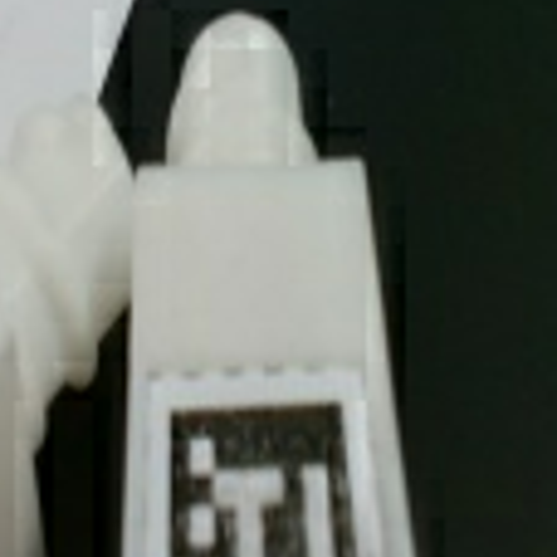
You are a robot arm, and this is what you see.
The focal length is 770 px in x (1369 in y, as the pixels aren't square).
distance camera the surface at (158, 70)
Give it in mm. 154 millimetres
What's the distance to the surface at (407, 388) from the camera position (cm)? 12.9 centimetres
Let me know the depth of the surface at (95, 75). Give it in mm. 151 millimetres
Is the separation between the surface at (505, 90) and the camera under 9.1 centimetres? no
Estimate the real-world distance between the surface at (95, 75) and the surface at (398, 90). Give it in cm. 6.1 centimetres
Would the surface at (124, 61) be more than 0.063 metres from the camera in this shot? yes
